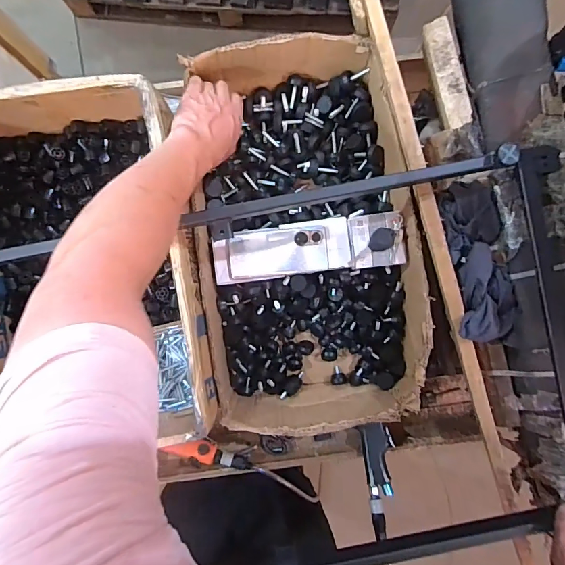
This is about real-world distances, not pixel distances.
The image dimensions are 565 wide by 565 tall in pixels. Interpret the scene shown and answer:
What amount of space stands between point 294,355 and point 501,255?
1.199 ft

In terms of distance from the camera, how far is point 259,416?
626mm

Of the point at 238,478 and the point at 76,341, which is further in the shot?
the point at 238,478

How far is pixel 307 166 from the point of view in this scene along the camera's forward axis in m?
0.697

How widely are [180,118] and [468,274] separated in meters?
0.443

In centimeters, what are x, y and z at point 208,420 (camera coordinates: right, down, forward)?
(-10.4, 19.5, 56.6)

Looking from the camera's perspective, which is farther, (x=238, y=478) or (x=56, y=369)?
(x=238, y=478)

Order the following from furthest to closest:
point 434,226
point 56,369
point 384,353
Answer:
point 384,353
point 434,226
point 56,369

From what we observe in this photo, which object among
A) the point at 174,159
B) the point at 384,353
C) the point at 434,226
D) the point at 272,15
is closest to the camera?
the point at 174,159

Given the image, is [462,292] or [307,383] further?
[307,383]

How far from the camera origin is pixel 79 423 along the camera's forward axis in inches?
9.49

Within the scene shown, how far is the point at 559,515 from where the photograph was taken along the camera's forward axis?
0.501 meters

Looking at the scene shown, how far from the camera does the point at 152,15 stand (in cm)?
138.6

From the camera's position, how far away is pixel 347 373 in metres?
0.716

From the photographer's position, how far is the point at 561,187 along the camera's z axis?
1.794 ft

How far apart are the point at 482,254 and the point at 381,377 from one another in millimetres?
268

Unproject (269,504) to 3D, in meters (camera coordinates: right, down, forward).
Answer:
(-0.026, 0.433, 0.783)

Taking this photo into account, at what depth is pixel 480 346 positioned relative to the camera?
0.600m

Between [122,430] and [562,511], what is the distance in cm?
55.3

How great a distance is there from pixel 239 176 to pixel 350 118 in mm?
217

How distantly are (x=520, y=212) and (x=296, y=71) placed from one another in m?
0.417

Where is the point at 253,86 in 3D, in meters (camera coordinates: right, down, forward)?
(-0.050, -0.338, 0.694)

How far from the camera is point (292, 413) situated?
0.639 m
